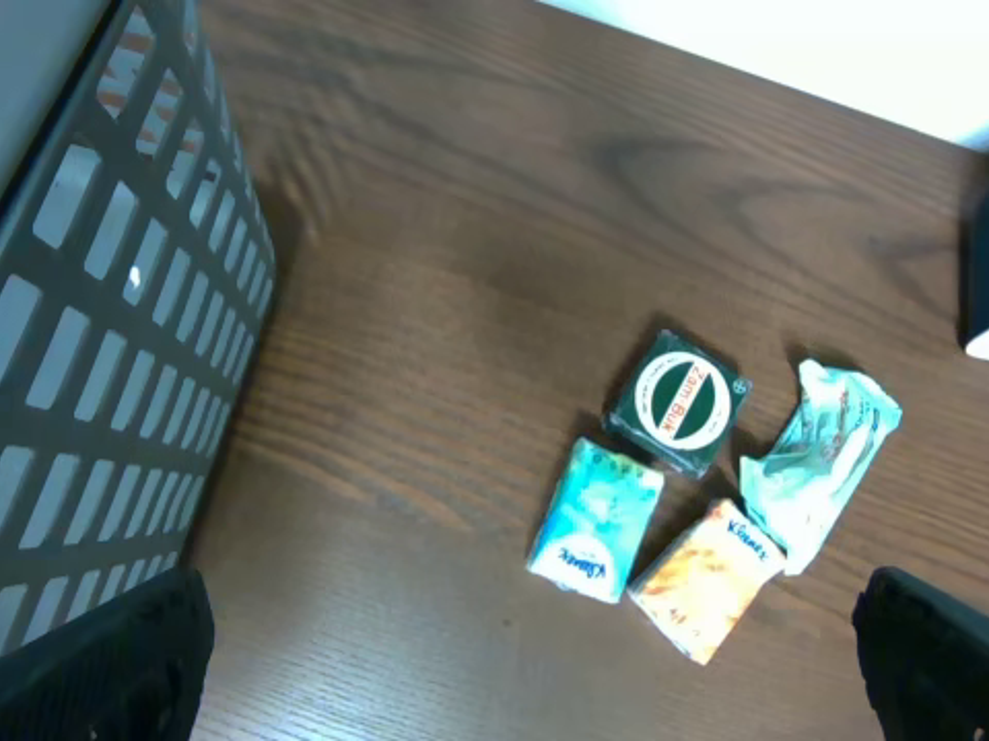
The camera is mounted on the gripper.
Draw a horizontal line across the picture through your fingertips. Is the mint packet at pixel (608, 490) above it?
yes
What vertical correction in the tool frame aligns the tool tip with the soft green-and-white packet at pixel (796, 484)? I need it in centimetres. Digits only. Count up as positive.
-14.3
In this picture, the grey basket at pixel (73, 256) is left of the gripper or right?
left
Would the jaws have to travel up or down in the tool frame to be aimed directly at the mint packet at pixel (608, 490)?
down
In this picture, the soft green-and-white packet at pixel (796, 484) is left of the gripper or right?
right
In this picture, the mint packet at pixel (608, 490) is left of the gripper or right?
right
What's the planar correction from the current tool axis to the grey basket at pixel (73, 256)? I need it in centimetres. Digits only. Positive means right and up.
(-11.1, 2.6)
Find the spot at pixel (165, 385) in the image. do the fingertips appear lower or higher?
lower
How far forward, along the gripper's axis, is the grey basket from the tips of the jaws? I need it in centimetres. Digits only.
8.7
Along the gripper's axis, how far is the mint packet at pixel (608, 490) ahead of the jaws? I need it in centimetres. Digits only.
22.2
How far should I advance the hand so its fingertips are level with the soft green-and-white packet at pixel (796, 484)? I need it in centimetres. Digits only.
22.8
